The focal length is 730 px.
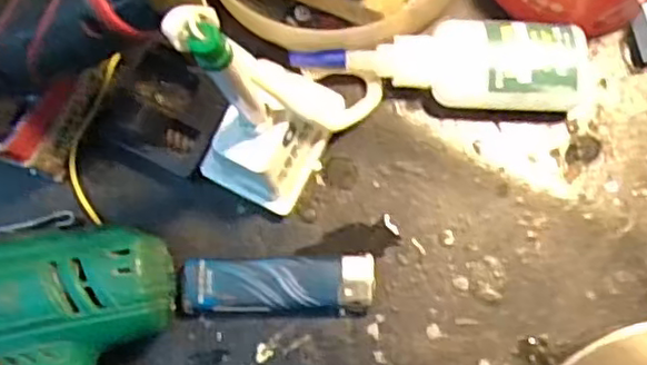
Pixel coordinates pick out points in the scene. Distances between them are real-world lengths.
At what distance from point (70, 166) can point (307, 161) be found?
110 millimetres

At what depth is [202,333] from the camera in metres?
0.32

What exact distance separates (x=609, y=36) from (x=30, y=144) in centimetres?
26.0

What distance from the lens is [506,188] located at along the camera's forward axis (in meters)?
0.32

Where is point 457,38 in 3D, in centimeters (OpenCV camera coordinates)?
(5.8, -6.2, 31.3)

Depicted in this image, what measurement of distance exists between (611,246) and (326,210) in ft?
0.41

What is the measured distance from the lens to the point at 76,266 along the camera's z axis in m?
0.29

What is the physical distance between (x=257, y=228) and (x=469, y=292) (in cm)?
9.7

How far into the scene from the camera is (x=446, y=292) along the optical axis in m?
0.32

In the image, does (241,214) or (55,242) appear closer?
(55,242)

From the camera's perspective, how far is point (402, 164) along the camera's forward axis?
0.33 meters

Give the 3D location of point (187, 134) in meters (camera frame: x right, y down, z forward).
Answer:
(-0.062, -0.022, 0.329)

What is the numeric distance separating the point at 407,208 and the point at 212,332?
0.10 meters

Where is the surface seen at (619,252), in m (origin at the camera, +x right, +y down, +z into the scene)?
(0.129, 0.030, 0.315)

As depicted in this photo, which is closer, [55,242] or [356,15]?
[55,242]

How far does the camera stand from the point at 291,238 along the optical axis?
0.33m

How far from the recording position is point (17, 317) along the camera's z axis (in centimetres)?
28.3

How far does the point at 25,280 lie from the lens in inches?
11.25

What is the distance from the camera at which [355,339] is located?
1.028 feet

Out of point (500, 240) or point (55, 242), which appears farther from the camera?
point (500, 240)

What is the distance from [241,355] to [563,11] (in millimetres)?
205
